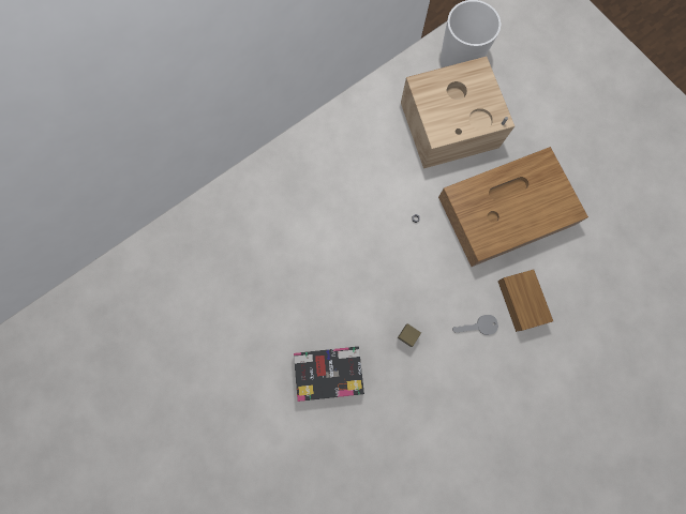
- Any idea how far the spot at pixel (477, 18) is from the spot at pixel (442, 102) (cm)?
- roughly 14 cm
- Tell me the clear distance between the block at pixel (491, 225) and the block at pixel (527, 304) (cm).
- roughly 3 cm
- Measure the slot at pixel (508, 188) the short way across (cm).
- roughly 2 cm
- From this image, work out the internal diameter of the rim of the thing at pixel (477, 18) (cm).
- roughly 6 cm
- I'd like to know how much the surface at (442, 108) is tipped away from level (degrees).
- roughly 0 deg
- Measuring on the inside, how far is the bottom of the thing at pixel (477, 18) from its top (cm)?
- roughly 8 cm
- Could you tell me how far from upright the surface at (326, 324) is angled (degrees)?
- roughly 90 deg
